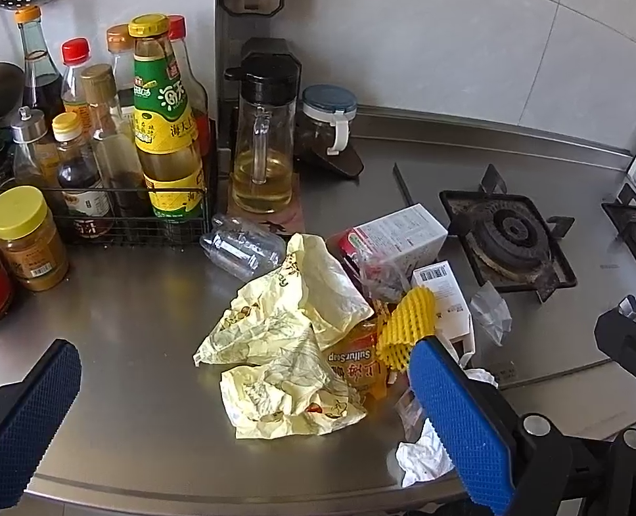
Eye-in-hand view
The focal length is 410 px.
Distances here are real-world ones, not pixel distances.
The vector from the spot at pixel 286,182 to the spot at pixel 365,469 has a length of thirty-five centimetres.
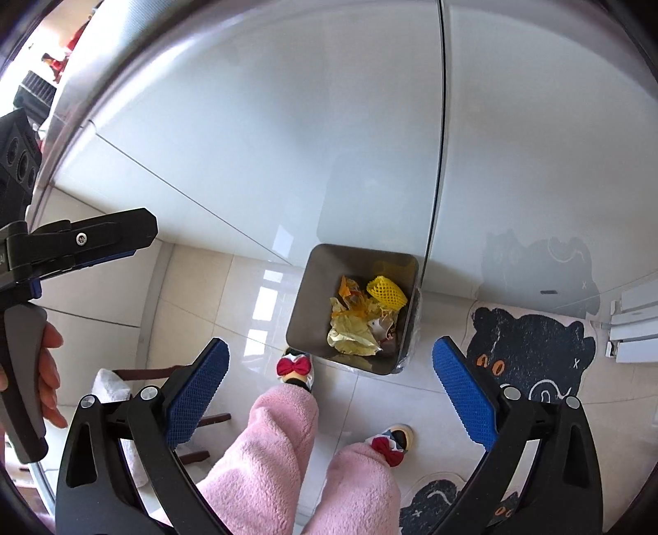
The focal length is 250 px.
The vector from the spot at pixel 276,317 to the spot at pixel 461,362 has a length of eighty-one centimetres.
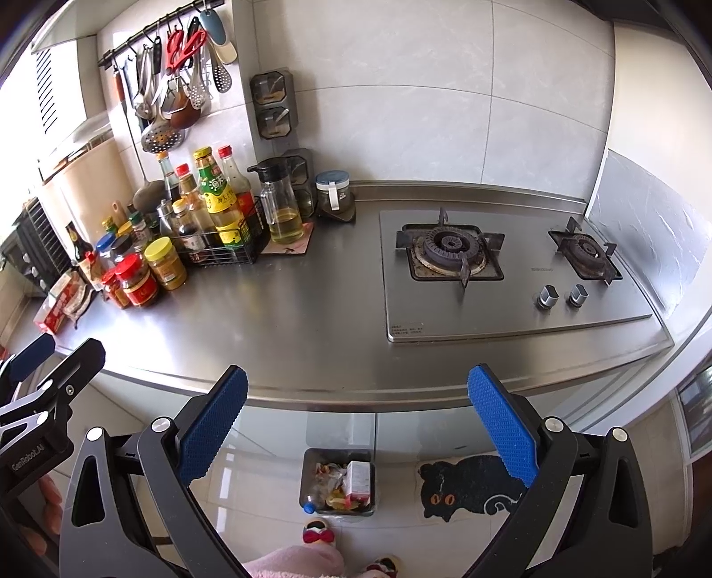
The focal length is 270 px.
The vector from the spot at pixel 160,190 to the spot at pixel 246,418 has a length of sixty-one centimetres.
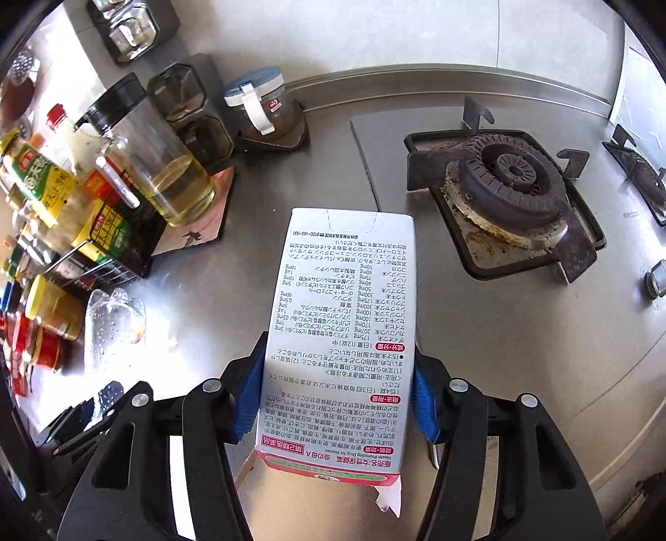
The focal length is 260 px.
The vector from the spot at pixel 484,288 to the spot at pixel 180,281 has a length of twenty-eight centimetres.
